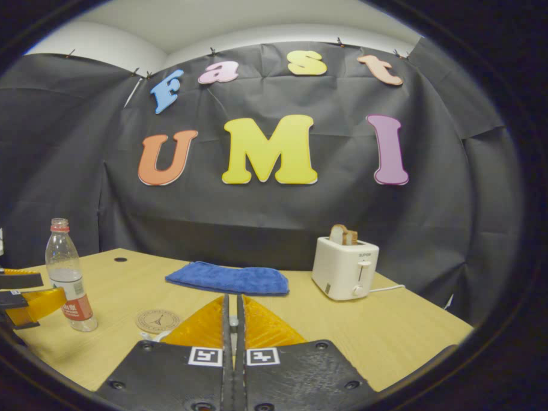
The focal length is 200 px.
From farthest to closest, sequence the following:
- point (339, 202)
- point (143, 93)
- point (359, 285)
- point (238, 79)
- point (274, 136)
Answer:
point (143, 93), point (238, 79), point (274, 136), point (339, 202), point (359, 285)

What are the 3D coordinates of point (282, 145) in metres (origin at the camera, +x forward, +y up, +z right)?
(0.703, 0.257, 0.040)

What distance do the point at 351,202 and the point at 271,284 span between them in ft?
1.33

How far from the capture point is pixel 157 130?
32.02 inches

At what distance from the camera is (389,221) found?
62.7 centimetres

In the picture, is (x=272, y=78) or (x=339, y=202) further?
(x=272, y=78)

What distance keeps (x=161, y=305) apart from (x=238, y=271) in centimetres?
28.4

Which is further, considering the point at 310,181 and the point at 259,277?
the point at 310,181

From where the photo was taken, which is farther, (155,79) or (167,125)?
(155,79)

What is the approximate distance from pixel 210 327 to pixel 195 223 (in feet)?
2.21

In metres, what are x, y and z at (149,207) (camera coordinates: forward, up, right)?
(0.728, -0.007, -0.548)

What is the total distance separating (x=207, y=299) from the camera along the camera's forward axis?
0.41 m

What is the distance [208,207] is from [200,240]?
0.15 metres

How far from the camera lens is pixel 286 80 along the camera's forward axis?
0.74m

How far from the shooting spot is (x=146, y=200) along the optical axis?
734 millimetres

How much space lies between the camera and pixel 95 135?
674 millimetres

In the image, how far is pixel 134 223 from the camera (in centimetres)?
73.8

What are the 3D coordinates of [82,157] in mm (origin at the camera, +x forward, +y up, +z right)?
(601, 313, -989)

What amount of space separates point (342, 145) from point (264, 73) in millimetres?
601

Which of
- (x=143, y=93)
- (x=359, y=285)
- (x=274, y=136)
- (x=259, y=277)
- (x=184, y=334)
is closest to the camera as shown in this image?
(x=184, y=334)

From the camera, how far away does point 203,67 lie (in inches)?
33.07

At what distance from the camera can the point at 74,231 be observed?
1.807 ft

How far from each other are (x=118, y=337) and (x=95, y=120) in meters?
1.27
